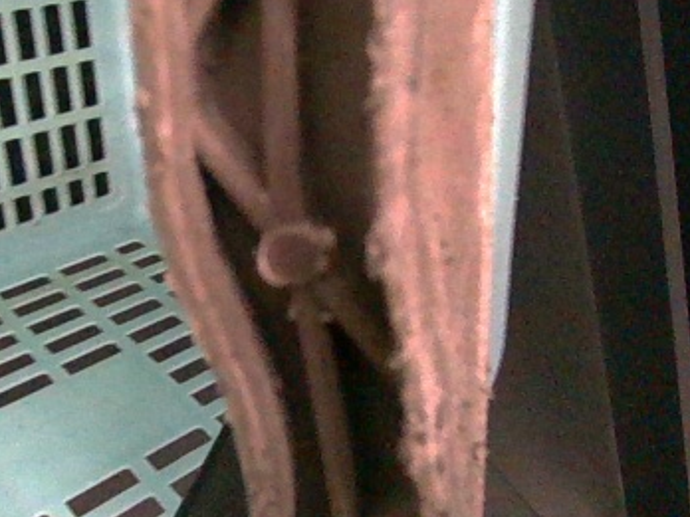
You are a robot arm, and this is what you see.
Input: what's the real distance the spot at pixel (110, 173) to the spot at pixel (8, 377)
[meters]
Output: About 0.112 meters, straight-line.
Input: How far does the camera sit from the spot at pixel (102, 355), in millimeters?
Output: 301 millimeters or so.
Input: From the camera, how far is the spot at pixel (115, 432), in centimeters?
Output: Depth: 27.0 centimeters.
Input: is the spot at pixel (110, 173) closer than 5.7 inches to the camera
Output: No.
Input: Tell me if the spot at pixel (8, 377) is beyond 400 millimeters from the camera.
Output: No.
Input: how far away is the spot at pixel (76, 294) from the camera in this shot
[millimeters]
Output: I'd estimate 335 millimeters.
